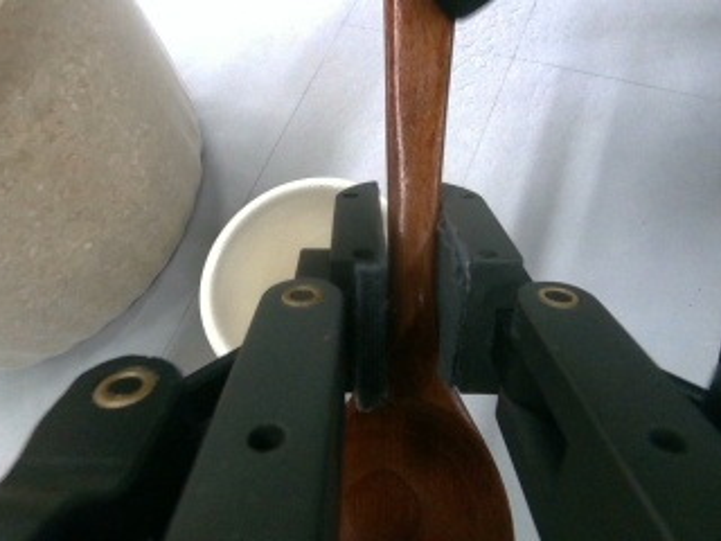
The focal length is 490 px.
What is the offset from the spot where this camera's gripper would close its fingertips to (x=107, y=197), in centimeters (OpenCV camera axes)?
(-8.9, -1.9, 5.1)

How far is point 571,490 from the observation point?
0.198 feet

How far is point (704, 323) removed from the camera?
0.581ft

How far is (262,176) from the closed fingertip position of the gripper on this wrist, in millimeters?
142

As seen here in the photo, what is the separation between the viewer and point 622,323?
182 millimetres

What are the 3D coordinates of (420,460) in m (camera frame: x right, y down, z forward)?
(0.012, 0.037, 0.094)

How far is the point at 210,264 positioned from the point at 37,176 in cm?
5.2

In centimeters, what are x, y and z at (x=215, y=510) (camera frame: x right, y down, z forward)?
(-1.4, 2.2, 4.6)

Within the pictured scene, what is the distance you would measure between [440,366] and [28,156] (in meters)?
0.120

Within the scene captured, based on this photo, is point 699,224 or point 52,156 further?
point 699,224

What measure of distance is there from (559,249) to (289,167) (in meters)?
0.126

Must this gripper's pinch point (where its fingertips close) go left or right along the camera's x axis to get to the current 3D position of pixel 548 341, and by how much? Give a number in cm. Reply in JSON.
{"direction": "right", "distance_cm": 2.0}

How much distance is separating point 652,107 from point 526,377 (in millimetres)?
193

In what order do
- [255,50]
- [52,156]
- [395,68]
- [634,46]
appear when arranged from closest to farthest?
[395,68]
[52,156]
[634,46]
[255,50]

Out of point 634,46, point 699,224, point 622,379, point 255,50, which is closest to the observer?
point 622,379

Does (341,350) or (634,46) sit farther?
(634,46)

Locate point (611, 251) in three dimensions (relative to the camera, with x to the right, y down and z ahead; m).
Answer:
(0.100, -0.008, 0.193)

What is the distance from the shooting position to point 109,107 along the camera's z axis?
5.99 inches

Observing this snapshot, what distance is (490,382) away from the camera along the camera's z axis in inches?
3.62

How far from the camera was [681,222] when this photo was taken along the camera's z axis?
192 mm

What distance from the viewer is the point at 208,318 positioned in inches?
5.31

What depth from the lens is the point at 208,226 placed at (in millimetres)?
228

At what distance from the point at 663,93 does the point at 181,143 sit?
0.689 feet

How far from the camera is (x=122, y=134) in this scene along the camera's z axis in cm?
15.9

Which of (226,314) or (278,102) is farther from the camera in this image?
(278,102)

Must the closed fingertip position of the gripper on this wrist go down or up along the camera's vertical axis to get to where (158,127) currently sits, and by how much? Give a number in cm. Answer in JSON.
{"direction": "up", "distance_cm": 4.7}

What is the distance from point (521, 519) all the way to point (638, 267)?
10.5cm
